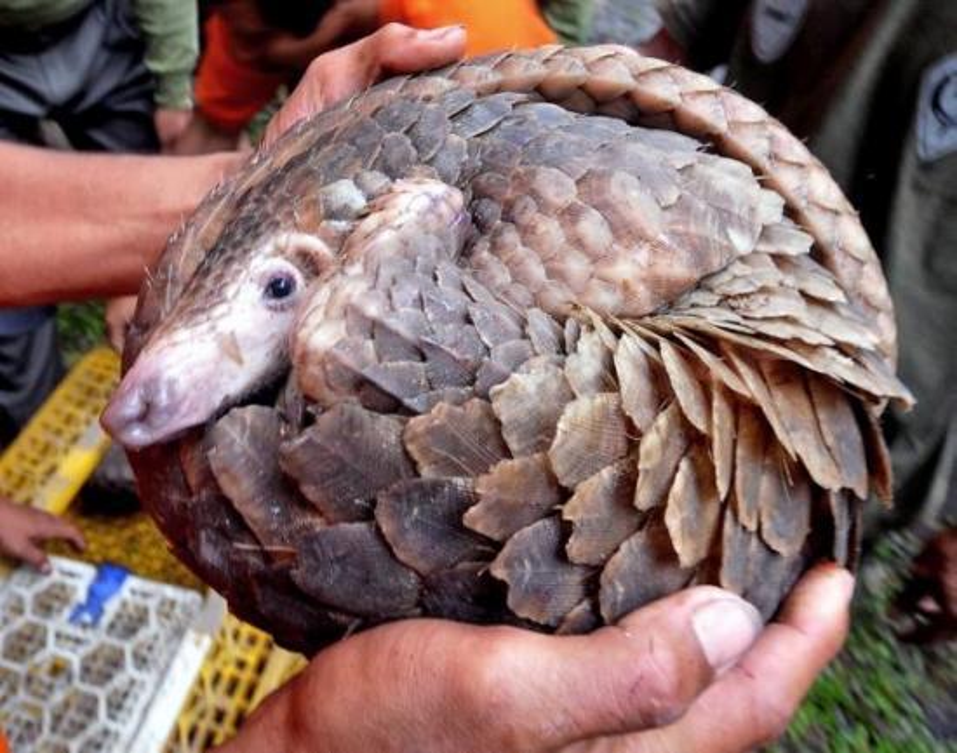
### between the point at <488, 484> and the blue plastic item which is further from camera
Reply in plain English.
The blue plastic item.

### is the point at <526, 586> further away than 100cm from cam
Nope

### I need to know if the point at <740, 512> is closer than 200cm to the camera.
Yep

